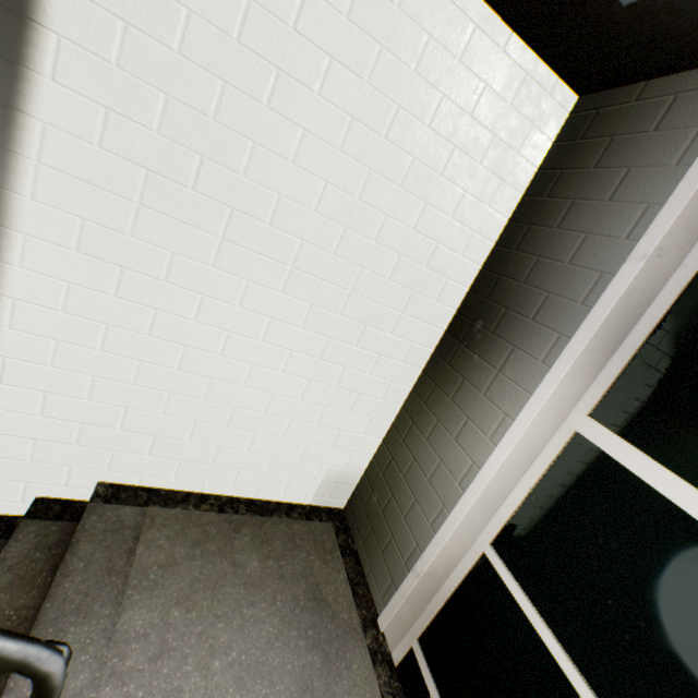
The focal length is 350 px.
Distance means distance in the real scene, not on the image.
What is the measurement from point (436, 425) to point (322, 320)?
40.6 inches

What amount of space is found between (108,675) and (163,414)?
122 cm

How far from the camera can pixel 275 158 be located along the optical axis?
70.2 inches

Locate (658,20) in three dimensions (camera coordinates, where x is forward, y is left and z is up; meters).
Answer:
(1.42, -1.26, 1.34)

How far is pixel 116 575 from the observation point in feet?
6.03

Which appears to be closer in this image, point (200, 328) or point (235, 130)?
point (235, 130)

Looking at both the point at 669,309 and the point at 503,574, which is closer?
the point at 669,309

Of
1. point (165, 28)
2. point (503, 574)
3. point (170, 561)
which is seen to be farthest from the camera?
point (170, 561)

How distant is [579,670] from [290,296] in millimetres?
2209

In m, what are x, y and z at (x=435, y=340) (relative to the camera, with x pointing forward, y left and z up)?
(2.55, -0.63, 0.06)

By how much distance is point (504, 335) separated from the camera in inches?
80.8

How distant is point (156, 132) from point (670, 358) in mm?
2484

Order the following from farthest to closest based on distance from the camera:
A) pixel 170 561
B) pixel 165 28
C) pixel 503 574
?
pixel 170 561 > pixel 503 574 > pixel 165 28

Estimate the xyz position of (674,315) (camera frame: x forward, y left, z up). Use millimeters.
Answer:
(1517, -1415, 145)

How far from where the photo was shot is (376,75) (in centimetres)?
176

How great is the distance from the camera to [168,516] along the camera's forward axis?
2.26m

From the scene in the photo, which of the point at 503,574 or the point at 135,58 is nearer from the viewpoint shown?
the point at 135,58

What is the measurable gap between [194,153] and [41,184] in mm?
680

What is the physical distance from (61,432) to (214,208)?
160cm

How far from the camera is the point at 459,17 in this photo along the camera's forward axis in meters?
1.75

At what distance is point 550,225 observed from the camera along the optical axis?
200cm

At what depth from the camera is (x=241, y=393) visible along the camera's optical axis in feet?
7.52

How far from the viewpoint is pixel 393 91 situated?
1.80 meters
